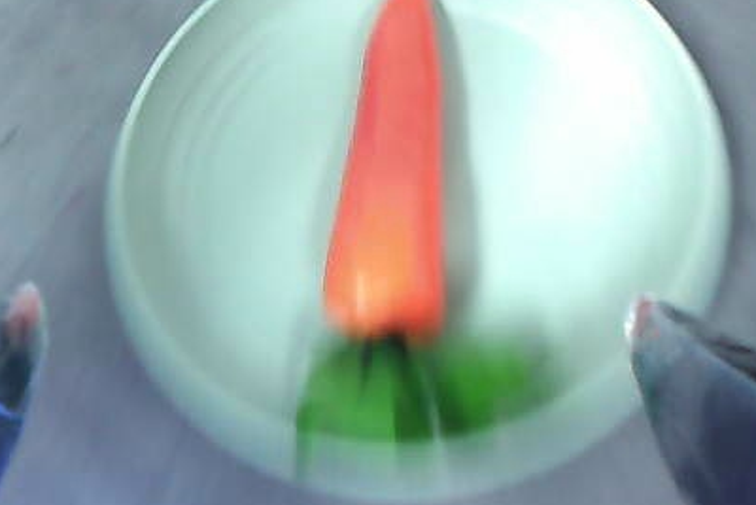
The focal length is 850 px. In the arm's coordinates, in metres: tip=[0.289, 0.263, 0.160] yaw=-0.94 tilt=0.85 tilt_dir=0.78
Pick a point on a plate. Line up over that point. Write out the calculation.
Plate: at (573, 137)
Going straight down, the gripper lands at: (407, 429)
Error right in the picture ≈ 0.058 m
Error up in the picture ≈ 0.099 m
Picture right, in the arm's axes = (cos(yaw), sin(yaw)) = (cos(-0.94), sin(-0.94)) = (0.590, -0.808)
Picture up, in the arm's axes = (-sin(yaw), cos(yaw)) = (0.808, 0.590)
Move = error right × picture right + error up × picture up = 0.058 × (0.590, -0.808) + 0.099 × (0.808, 0.590) = (0.114, 0.012) m
New position = tip + move = (0.289, 0.263) + (0.114, 0.012) = (0.403, 0.275) m
Length of the move = √(0.114² + 0.012²) = 0.115 m
Already lined up (within 0.02 m)? 0.115 ≥ 0.02, so no
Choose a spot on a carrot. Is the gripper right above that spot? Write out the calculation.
Carrot: at (394, 157)
Going straight down, the gripper lands at: (407, 429)
Error right in the picture ≈ -0.001 m
Error up in the picture ≈ 0.081 m
Picture right, in the arm's axes = (cos(yaw), sin(yaw)) = (cos(-0.94), sin(-0.94)) = (0.590, -0.808)
Picture up, in the arm's axes = (-sin(yaw), cos(yaw)) = (0.808, 0.590)
Move = error right × picture right + error up × picture up = -0.001 × (0.590, -0.808) + 0.081 × (0.808, 0.590) = (0.065, 0.049) m
New position = tip + move = (0.289, 0.263) + (0.065, 0.049) = (0.354, 0.312) m
Length of the move = √(0.065² + 0.049²) = 0.081 m
Lined up (within 0.02 m)? 0.081 ≥ 0.02, so no
